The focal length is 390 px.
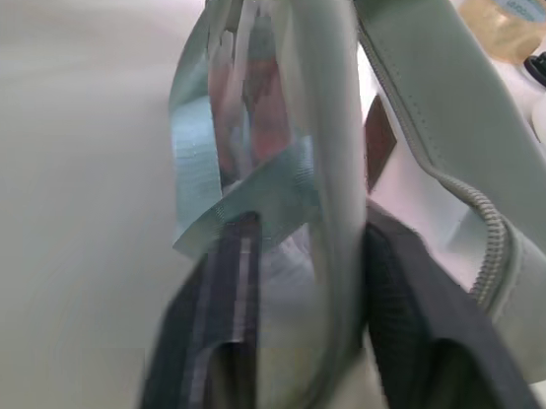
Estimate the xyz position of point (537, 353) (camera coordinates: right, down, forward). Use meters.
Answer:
(0.062, 0.035, 0.091)

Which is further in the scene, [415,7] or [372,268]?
[415,7]

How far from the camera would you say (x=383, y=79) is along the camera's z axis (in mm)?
135

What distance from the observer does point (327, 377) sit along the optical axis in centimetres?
7.6

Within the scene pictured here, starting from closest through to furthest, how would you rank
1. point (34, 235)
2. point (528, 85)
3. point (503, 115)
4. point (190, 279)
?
point (190, 279), point (503, 115), point (34, 235), point (528, 85)

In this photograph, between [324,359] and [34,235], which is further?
[34,235]

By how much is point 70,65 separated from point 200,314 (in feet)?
0.950

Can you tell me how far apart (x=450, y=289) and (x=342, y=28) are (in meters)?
0.066

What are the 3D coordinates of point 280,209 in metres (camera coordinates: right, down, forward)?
(0.002, 0.001, 0.094)

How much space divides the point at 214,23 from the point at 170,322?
0.589 feet

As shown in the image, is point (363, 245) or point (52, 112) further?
point (52, 112)

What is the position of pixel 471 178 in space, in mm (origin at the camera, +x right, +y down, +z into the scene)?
(58, -7, 114)

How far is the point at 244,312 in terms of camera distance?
0.203 ft

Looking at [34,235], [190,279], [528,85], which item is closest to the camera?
[190,279]

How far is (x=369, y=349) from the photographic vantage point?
3.04 inches

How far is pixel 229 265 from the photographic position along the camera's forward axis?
69 millimetres

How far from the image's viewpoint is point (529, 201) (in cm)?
10.8

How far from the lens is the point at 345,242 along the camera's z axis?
3.05 inches

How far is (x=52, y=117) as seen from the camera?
0.841 feet

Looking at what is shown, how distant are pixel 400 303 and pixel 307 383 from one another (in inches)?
1.10

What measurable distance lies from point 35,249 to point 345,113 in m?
0.192

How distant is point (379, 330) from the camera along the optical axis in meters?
0.072

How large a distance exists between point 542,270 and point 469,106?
0.188 ft
